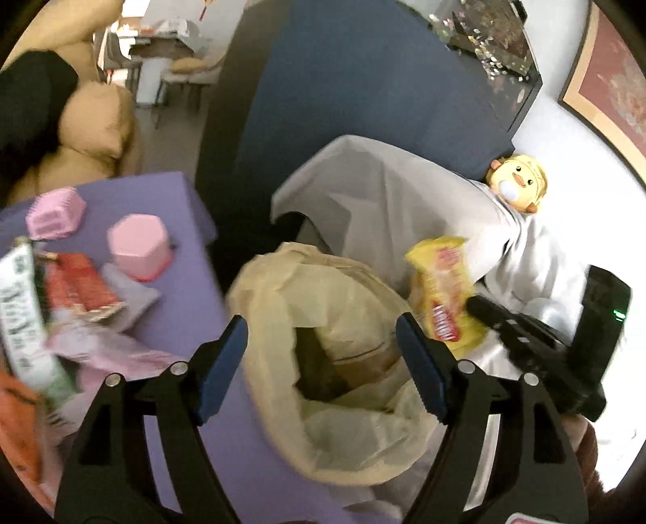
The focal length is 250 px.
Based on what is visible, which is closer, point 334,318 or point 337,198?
point 334,318

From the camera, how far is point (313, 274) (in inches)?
10.97

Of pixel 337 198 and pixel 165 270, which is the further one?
pixel 337 198

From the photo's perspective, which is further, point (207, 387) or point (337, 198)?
point (337, 198)

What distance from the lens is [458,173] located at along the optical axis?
674mm

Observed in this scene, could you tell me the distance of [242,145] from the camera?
337 mm

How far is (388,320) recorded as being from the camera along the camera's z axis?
0.293m

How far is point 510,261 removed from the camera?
59.6 centimetres

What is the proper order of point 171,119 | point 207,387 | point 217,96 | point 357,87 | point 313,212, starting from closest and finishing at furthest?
point 207,387, point 357,87, point 313,212, point 217,96, point 171,119

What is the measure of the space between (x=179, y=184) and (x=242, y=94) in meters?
0.185

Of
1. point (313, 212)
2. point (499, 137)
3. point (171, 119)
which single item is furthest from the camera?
point (171, 119)

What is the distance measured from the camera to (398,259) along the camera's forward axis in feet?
1.007

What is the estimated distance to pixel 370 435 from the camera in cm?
16.8

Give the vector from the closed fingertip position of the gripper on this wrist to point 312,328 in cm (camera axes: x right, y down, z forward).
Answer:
(-0.8, 4.0, 12.1)

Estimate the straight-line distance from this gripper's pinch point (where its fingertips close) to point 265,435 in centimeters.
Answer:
10.6

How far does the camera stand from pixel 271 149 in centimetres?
36.4

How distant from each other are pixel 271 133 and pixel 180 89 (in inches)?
122.84

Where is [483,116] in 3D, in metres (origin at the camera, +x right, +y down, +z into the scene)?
(0.466, -0.404, 0.507)

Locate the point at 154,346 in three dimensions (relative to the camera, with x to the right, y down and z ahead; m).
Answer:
(-0.135, 0.072, 0.159)

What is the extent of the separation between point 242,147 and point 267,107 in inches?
2.91

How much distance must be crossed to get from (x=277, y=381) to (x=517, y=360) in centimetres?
17.8

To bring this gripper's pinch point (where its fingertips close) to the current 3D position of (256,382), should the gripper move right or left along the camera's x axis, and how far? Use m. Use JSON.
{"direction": "left", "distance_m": 0.047}

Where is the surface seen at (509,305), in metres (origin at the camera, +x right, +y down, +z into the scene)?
(0.575, 0.146, 0.584)

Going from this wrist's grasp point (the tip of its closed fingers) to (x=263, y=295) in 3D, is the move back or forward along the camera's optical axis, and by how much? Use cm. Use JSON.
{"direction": "forward", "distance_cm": 8.4}

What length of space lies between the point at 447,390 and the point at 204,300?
206 millimetres

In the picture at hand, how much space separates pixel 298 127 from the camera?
1.158ft

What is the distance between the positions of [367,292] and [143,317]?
25.1 centimetres
